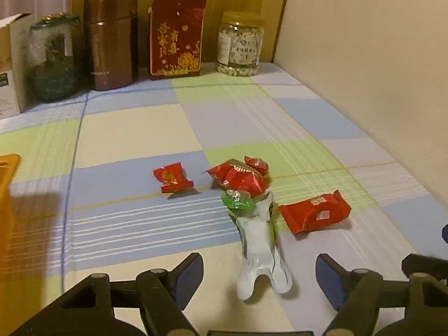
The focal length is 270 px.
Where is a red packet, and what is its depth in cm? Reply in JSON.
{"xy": [323, 210], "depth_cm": 26.0}
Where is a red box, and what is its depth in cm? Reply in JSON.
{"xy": [175, 21], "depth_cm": 42.5}
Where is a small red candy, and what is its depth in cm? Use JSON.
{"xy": [173, 179], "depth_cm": 27.1}
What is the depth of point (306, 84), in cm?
58.9
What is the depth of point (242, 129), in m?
0.397
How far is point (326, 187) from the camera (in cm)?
32.6
